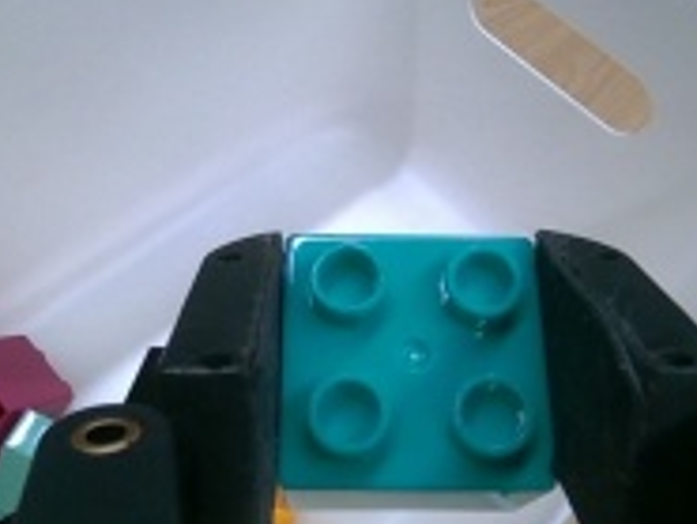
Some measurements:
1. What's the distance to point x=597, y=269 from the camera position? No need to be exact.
4 in
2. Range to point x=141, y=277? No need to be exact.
13 in
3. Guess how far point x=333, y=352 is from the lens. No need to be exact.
4 in
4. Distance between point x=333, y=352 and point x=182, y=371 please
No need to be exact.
1 in
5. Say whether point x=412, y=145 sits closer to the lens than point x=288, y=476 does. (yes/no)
no
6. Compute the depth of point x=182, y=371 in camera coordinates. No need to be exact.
3 in
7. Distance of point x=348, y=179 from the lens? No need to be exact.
15 in
